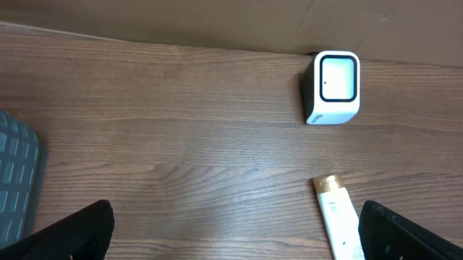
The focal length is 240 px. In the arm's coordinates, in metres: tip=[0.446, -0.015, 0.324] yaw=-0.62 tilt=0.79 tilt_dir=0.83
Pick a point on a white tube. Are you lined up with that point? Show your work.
White tube: pixel (340, 215)
Spot straight below the gripper: (208, 210)
Error right in the image ≈ 0.223 m
Error up in the image ≈ -0.006 m
Image right, in the arm's axes = (cos(yaw), sin(yaw)) = (cos(-0.62), sin(-0.62)) = (0.814, -0.581)
Image up, in the arm's axes = (-sin(yaw), cos(yaw)) = (0.581, 0.814)
Move = error right · image right + error up · image up = 0.223 · (0.814, -0.581) + (-0.006) · (0.581, 0.814) = (0.178, -0.134) m
New position = tip + move = (0.446, -0.015) + (0.178, -0.134) = (0.624, -0.149) m
Distance to move = √(0.178² + (-0.134)²) = 0.223 m
Lined up (within 0.02 m)? 0.223 ≥ 0.02, so no
